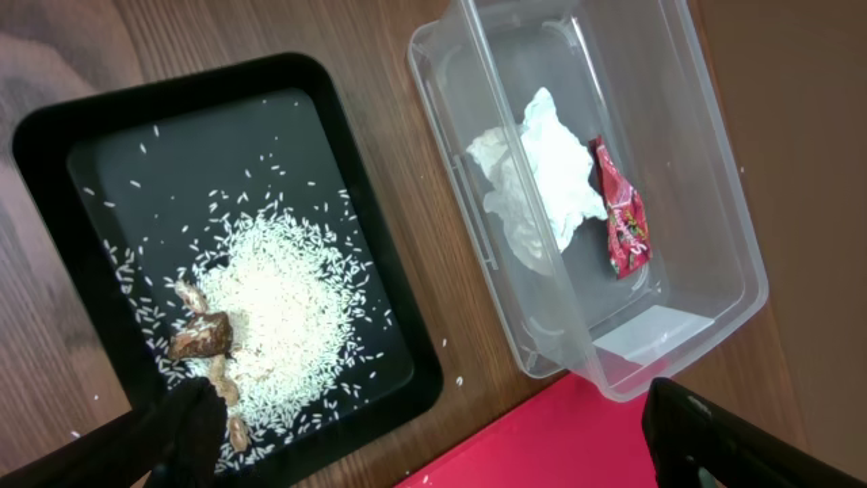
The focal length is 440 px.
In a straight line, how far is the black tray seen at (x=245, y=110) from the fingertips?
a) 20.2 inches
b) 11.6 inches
b
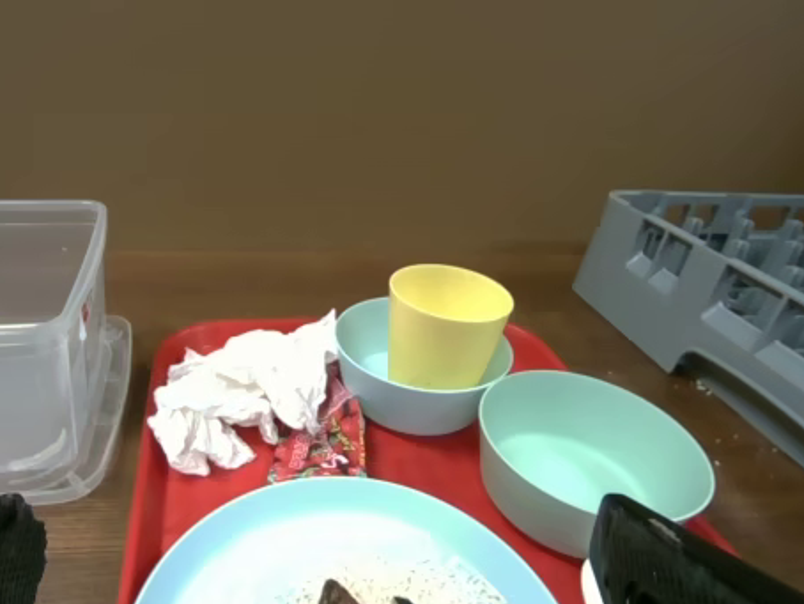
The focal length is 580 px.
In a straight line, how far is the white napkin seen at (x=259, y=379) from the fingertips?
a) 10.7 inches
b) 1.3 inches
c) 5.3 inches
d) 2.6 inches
a
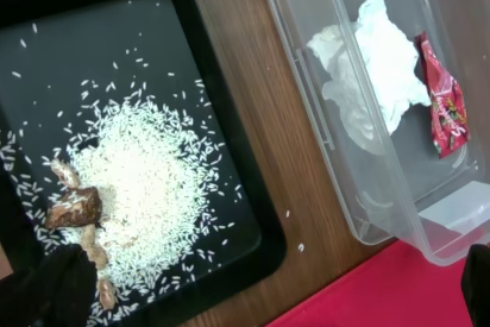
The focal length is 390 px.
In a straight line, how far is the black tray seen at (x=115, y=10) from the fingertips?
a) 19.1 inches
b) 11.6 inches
b
